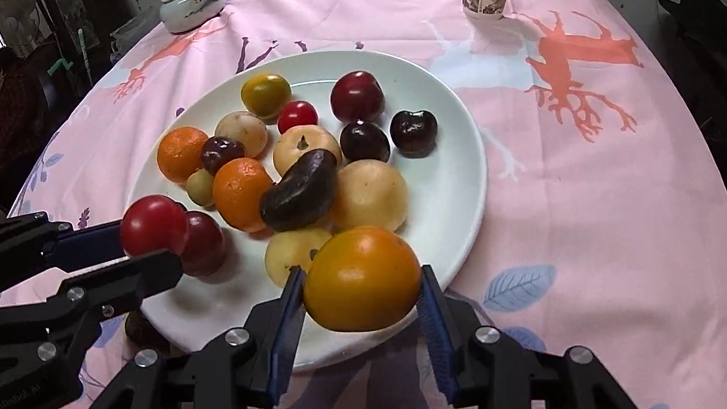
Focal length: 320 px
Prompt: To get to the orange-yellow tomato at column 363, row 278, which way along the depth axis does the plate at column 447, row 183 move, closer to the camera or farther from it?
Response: closer

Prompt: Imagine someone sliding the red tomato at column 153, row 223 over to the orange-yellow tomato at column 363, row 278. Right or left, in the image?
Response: right

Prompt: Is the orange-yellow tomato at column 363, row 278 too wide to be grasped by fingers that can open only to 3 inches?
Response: No.

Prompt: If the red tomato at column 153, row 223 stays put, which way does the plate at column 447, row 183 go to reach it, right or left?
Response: left

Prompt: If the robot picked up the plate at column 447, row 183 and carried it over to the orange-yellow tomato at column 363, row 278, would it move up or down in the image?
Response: down

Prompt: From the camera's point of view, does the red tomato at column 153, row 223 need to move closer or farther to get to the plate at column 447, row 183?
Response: farther

